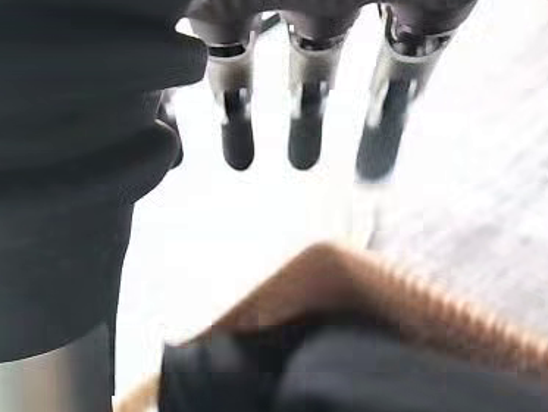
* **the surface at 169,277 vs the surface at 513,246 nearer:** the surface at 513,246
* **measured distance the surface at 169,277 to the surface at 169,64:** 78.6 centimetres
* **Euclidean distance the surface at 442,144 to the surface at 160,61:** 82.7 centimetres
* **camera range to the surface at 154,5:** 6.6 centimetres
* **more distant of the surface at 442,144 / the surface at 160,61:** the surface at 442,144
